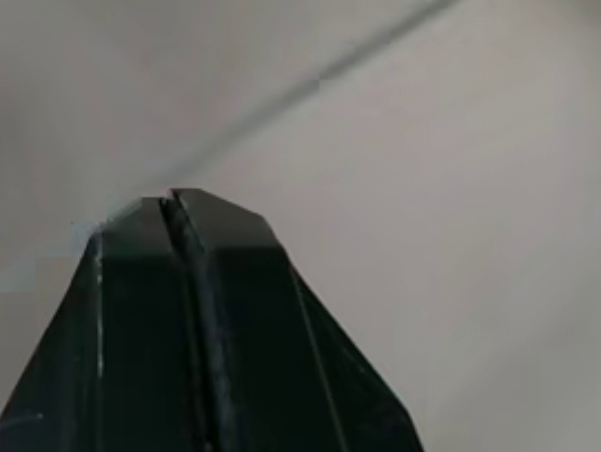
[request] How far back from the lens is pixel (109,331) in cm?
[reply] Close to 6.7 cm.
[request] Find the depth of pixel (553,433). Give it in cm.
[reply] Depth: 13.1 cm.
[request] I'm wondering how far pixel (347,351) is from pixel (568,415). Give it in cm.
[reply] The distance is about 7.2 cm.
